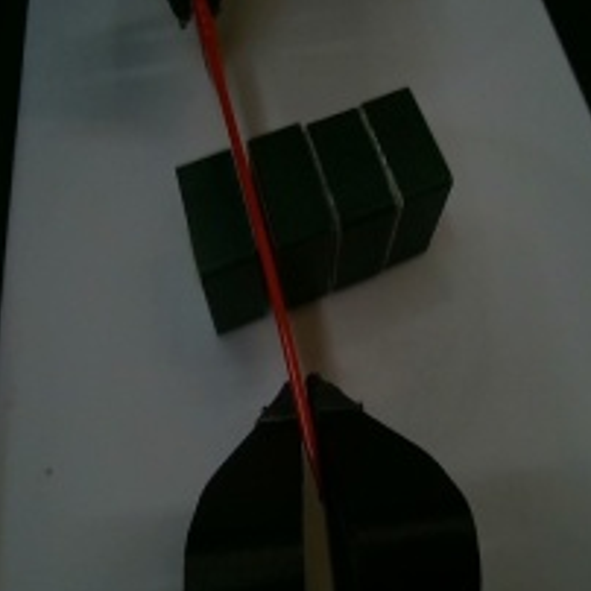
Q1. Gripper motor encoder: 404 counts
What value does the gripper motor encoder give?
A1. 404 counts

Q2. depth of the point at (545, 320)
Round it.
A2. 18 cm

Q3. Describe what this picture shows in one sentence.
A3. A dim view from above shows a row of dark green block-like pieces on a pale surface, with a thin red object stretching over them from a dark gripper.

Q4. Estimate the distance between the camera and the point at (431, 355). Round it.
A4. 18 cm

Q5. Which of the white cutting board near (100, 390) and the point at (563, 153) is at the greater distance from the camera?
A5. The point at (563, 153)

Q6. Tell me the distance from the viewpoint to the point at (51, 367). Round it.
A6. 17 cm

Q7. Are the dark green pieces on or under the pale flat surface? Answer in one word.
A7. On

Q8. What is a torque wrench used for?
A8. It is used to tighten a bolt or nut to a set amount of turning force.

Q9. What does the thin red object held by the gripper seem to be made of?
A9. It seems to be made of plastic.

